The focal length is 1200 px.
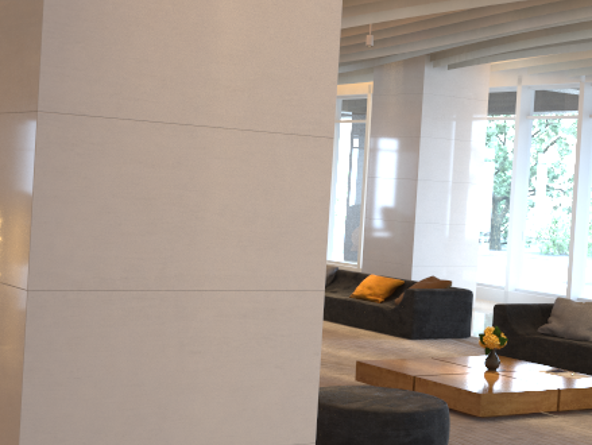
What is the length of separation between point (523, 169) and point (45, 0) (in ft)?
51.1

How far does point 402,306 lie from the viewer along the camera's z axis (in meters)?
13.6

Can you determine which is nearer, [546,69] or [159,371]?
[159,371]

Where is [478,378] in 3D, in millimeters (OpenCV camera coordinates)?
(1455, 1244, 9504)

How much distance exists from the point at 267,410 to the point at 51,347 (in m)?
0.95

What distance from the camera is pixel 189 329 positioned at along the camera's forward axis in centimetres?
456

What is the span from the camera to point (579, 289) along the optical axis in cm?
1800

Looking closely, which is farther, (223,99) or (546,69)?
(546,69)

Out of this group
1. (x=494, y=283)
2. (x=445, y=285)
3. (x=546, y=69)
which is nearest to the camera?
(x=445, y=285)

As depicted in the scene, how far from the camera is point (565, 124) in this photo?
18.4 metres

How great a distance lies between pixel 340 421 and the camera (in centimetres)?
716

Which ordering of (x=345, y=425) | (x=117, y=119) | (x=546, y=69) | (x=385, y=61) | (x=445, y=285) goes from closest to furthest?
(x=117, y=119)
(x=345, y=425)
(x=445, y=285)
(x=385, y=61)
(x=546, y=69)

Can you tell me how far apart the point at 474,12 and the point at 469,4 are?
71.2 inches

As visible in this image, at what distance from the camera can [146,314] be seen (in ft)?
14.6

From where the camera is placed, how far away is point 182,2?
4.47 metres

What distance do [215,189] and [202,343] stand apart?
0.59m

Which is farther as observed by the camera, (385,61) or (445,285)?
(385,61)

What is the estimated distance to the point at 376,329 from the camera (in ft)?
45.9

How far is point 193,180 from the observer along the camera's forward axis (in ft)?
14.9

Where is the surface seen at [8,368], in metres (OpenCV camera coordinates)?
(-1.03, 0.53, 4.34)

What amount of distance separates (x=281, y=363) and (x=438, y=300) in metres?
9.02

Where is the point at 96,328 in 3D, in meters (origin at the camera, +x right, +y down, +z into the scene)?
(-0.72, 0.38, 4.36)

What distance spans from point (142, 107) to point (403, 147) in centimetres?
1331
